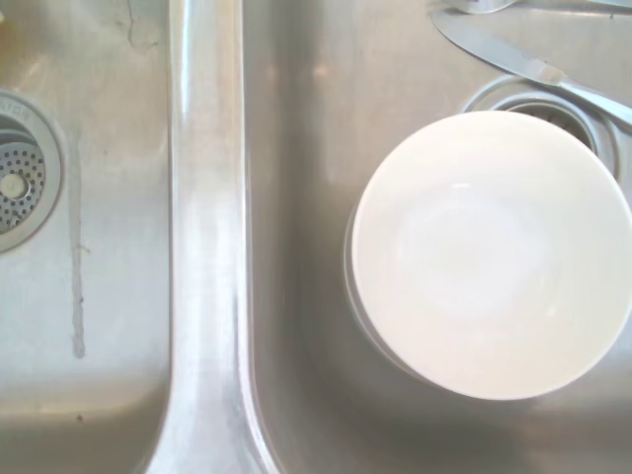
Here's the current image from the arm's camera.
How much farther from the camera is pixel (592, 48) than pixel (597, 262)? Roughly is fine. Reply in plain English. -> Estimated 10cm.
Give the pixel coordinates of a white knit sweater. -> No white knit sweater in view, so I can't say.
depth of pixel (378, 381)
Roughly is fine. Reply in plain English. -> 41cm, roughly.
